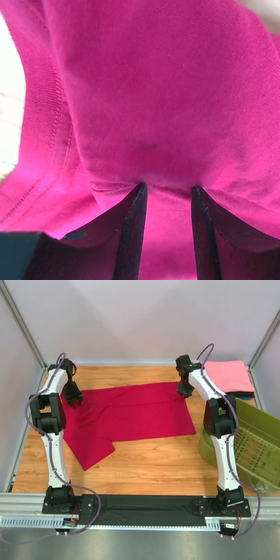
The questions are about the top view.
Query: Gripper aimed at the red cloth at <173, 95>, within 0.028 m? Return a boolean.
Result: false
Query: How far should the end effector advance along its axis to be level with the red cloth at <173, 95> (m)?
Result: 0.010 m.
